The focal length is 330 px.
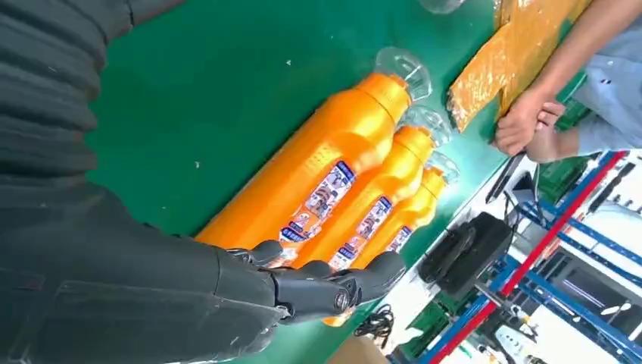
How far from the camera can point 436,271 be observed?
2.591 ft

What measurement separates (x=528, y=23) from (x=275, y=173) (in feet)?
1.441

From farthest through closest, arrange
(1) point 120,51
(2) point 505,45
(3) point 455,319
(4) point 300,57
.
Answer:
(3) point 455,319, (2) point 505,45, (4) point 300,57, (1) point 120,51

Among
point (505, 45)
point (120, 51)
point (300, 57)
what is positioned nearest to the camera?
point (120, 51)

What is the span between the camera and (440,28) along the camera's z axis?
1.176 feet

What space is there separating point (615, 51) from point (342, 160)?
0.780 metres

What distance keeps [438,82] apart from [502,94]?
0.203m

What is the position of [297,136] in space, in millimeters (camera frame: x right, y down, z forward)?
(-20, -42, 283)

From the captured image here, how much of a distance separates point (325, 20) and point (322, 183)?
13.1cm

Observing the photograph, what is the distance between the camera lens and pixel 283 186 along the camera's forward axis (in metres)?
0.268

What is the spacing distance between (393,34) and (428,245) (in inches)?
23.21

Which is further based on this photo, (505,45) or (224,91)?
(505,45)

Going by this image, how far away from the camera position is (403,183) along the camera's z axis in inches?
14.38

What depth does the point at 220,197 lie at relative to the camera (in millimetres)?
293

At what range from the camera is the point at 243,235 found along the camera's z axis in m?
0.265

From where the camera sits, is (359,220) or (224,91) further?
(359,220)

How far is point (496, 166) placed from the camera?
777 mm

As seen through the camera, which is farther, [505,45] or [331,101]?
[505,45]

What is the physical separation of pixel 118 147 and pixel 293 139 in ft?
0.428

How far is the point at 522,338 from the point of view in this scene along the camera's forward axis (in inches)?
124.77

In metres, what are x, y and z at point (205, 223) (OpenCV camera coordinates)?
(-0.105, 0.035, 0.298)

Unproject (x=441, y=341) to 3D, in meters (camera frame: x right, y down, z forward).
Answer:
(0.796, 1.036, 2.145)

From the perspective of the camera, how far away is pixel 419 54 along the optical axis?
360 mm
